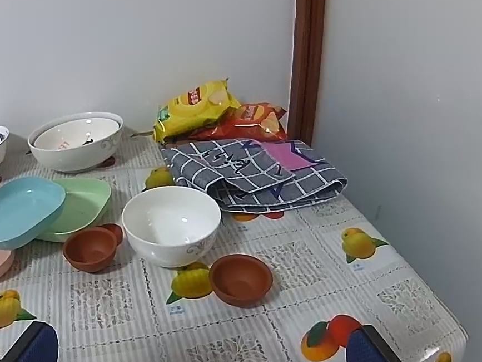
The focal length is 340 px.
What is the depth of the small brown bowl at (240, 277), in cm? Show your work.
Real size ≈ 7.1 cm
Edge pixels: (209, 280), (272, 280)
Size in the image = 272 - 209 = 63 px
Distance = focal length · real size / size in the image = 340 · 7.1 / 63 = 38.3 cm
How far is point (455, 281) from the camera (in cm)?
46.3
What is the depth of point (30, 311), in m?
0.371
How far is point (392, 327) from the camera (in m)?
0.351
